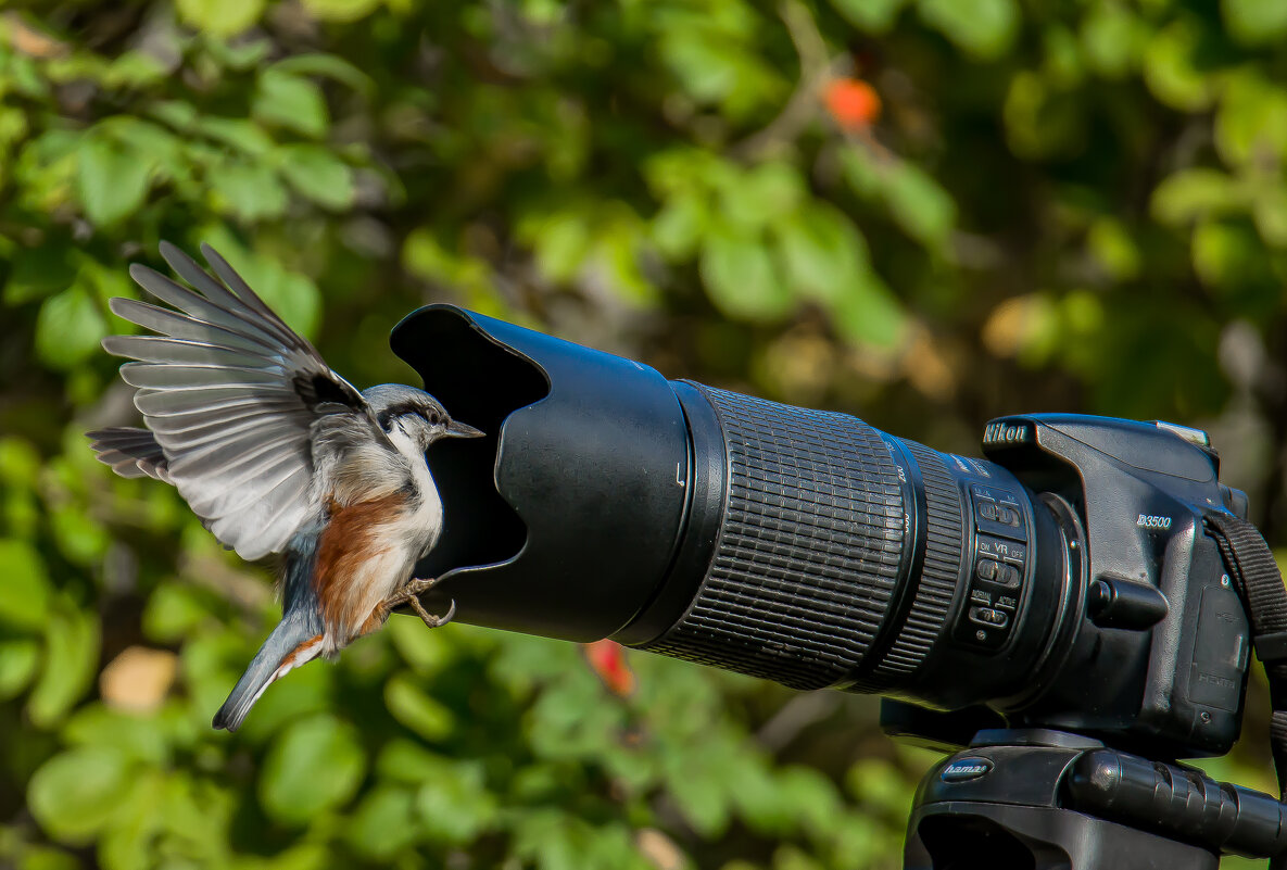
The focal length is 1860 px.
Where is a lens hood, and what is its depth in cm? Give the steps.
Location: (547, 475)
Opposite edges: (482, 315), (606, 634)
Span in the image = sqrt((606 - 482)^2 + (634 - 315)^2) = 342 px
Actual span: about 9.4 cm
Depth = focal length * actual span / span in the image = 1860 * 9.4 / 342 = 51.1 cm
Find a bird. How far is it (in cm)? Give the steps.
Location: (279, 458)
Opposite edges: (144, 265), (430, 625)
Span in the image = sqrt((430 - 144)^2 + (625 - 265)^2) = 460 px
Actual span: about 12.9 cm
Depth = focal length * actual span / span in the image = 1860 * 12.9 / 460 = 52.2 cm
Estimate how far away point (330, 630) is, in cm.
54.1
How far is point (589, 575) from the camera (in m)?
0.508
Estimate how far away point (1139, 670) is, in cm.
53.9
